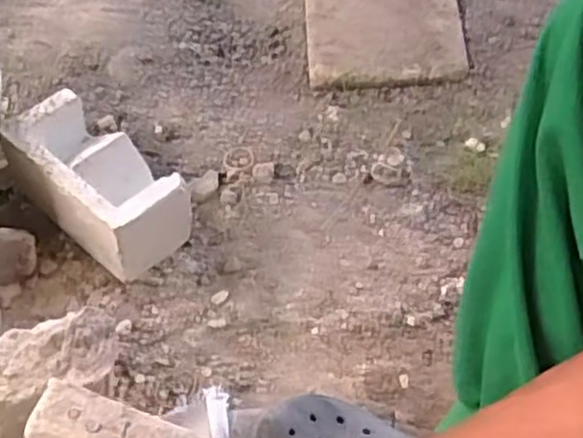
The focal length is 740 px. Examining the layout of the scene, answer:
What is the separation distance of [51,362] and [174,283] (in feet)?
0.63

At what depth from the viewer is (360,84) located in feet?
3.06

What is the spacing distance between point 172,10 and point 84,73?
7.72 inches

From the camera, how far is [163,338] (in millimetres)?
765

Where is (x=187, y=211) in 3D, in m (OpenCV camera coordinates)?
(-0.115, -0.008, 0.818)

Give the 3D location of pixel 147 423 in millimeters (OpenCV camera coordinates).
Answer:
(-102, 145, 520)

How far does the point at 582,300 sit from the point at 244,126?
0.57m

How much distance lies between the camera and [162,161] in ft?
2.94

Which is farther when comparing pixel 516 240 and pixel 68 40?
pixel 68 40

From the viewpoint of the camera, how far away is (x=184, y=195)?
2.626ft

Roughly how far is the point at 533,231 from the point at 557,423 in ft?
0.36

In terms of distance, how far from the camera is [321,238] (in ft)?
2.74

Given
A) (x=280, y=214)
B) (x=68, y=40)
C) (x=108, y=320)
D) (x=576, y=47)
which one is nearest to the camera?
(x=576, y=47)

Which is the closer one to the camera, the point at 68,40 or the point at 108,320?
the point at 108,320

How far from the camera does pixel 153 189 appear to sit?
0.75 m

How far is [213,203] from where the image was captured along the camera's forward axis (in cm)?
86.0

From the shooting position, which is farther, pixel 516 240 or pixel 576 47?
pixel 516 240

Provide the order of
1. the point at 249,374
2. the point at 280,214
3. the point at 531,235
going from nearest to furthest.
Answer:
the point at 531,235 → the point at 249,374 → the point at 280,214

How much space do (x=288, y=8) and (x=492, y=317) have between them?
67.7 cm

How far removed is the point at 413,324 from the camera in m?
0.76

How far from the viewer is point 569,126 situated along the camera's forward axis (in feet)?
1.27

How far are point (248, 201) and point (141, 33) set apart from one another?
12.90 inches

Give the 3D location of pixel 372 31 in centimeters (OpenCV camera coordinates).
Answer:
(10.2, -23.7, 95.2)
